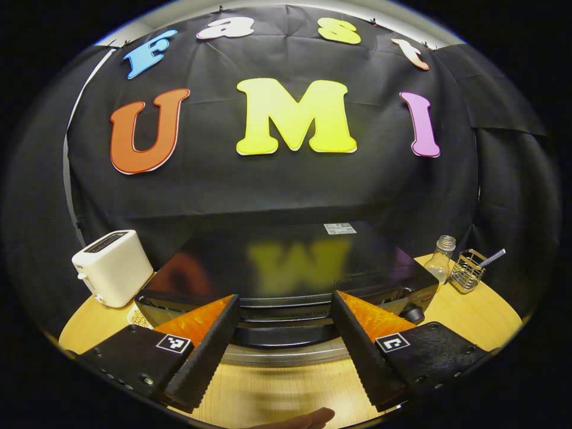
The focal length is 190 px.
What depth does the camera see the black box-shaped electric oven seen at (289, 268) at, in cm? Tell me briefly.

The black box-shaped electric oven seen at (289, 268) sits about 18.9 centimetres away.

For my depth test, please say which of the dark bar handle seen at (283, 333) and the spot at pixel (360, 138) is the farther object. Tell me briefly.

The spot at pixel (360, 138), it's more distant.

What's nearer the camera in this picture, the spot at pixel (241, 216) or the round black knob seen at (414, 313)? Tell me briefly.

Should be the round black knob seen at (414, 313).

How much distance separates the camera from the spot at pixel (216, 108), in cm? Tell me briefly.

41.0 centimetres or so.

